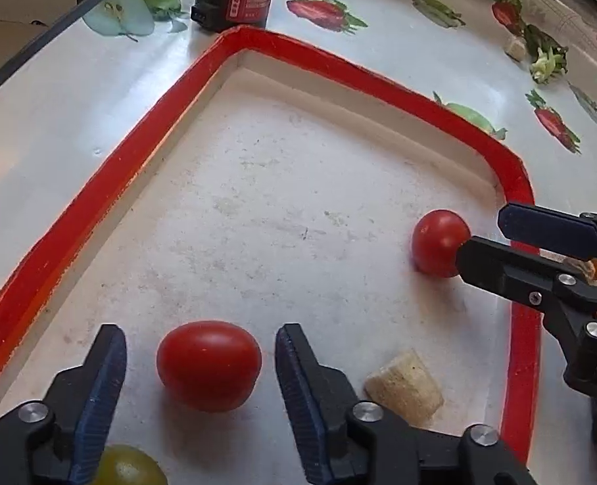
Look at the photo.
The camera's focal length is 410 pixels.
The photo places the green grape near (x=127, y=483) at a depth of 10 cm.
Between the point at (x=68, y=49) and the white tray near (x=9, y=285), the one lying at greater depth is the point at (x=68, y=49).
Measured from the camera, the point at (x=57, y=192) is 16 cm away.
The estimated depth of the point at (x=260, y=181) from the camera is 20 cm.
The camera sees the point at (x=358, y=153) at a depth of 23 cm.
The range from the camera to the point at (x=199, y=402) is 12 cm.
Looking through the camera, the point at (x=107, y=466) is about 10 cm away.
